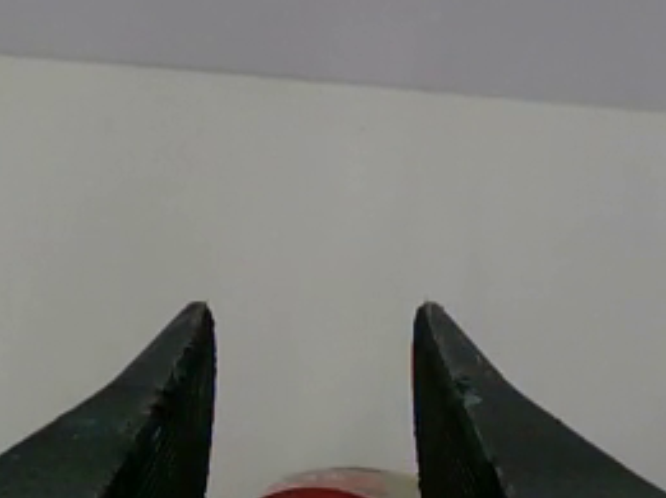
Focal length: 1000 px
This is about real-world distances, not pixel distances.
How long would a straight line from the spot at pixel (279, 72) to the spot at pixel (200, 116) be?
~55mm
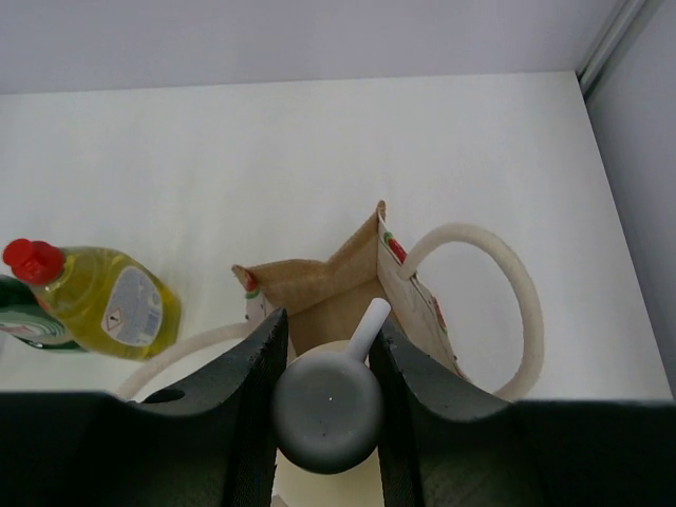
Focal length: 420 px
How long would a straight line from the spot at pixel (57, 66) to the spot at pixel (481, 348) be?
~653mm
